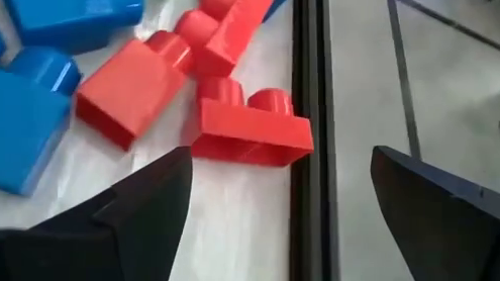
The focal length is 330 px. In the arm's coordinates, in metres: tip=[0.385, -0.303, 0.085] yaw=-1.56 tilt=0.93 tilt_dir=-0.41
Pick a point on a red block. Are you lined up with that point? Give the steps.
Red block: at (124, 95)
Spot straight below the gripper: (192, 202)
Offset right in the image ≈ -0.047 m
Offset up in the image ≈ 0.039 m
Image right, in the arm's axes = (cos(yaw), sin(yaw)) = (cos(-1.56), sin(-1.56)) = (0.011, -1.000)
Image up, in the arm's axes = (-sin(yaw), cos(yaw)) = (1.000, 0.011)
Move = offset right * image right + offset up * image up = -0.047 * (0.011, -1.000) + 0.039 * (1.000, 0.011) = (0.038, 0.047) m
New position = tip + move = (0.385, -0.303) + (0.038, 0.047) = (0.423, -0.256) m
Distance to move = sqrt(0.038^2 + 0.047^2) = 0.060 m
Lined up (within 0.02 m)? 0.060 >= 0.02, so no
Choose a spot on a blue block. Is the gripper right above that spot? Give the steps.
Blue block: at (73, 1)
Spot straight below the gripper: (192, 202)
Offset right in the image ≈ -0.077 m
Offset up in the image ≈ 0.079 m
Image right, in the arm's axes = (cos(yaw), sin(yaw)) = (cos(-1.56), sin(-1.56)) = (0.011, -1.000)
Image up, in the arm's axes = (-sin(yaw), cos(yaw)) = (1.000, 0.011)
Move = offset right * image right + offset up * image up = -0.077 * (0.011, -1.000) + 0.079 * (1.000, 0.011) = (0.078, 0.078) m
New position = tip + move = (0.385, -0.303) + (0.078, 0.078) = (0.463, -0.225) m
Distance to move = sqrt(0.078^2 + 0.078^2) = 0.110 m
Lined up (within 0.02 m)? 0.110 >= 0.02, so no
